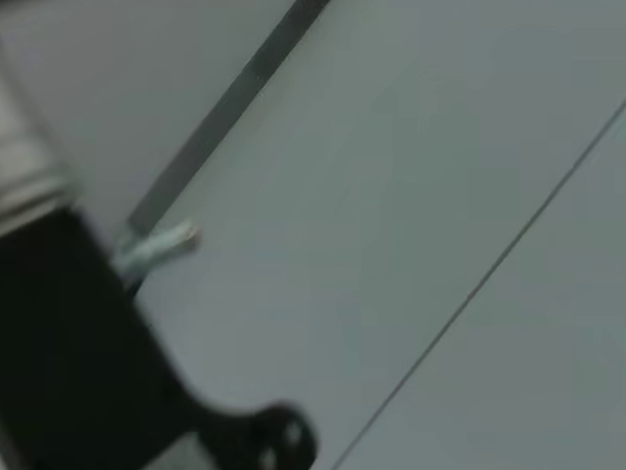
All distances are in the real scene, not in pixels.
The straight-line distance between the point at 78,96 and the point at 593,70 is 28.4 centimetres.
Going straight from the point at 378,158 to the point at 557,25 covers 12.6 centimetres.
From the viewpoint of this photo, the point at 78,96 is 55.7 centimetres away.
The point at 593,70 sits 55.0 centimetres from the camera.
